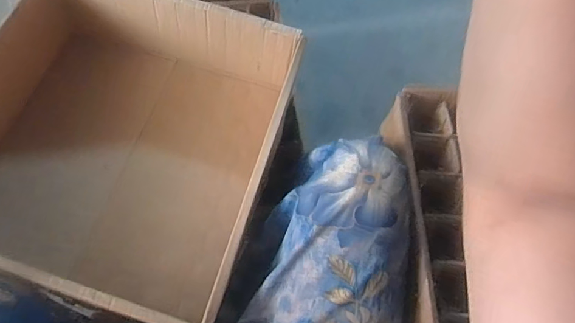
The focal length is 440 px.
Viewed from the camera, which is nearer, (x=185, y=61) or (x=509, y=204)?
(x=509, y=204)

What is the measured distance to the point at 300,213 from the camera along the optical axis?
611 millimetres

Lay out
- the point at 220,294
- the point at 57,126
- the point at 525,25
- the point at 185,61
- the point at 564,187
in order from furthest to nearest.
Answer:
the point at 185,61, the point at 57,126, the point at 220,294, the point at 564,187, the point at 525,25

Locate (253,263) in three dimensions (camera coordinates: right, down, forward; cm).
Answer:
(-6.2, 17.9, 77.5)

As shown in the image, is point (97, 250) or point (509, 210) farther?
point (97, 250)

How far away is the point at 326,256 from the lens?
1.861ft

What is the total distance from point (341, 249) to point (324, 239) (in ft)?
0.080

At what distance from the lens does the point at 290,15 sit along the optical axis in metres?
1.265

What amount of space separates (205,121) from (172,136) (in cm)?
7.6

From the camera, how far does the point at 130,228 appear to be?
2.552 ft

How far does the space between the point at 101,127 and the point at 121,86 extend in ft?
0.357

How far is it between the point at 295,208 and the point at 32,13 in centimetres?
67.3

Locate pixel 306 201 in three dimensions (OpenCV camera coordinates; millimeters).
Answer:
(24, 54, 605)

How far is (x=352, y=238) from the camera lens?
0.560m

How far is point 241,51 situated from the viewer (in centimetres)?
86.2

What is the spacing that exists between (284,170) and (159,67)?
0.384m

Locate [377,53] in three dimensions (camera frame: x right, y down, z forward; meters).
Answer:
(0.226, -0.278, 1.153)

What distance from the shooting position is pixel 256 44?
83.8 cm

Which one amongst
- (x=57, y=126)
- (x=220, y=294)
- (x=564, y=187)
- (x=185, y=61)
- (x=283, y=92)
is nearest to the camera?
(x=564, y=187)

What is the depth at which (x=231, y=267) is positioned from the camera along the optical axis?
0.591 metres

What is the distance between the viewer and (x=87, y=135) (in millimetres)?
845

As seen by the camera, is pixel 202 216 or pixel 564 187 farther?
pixel 202 216

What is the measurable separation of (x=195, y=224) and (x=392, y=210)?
0.373m
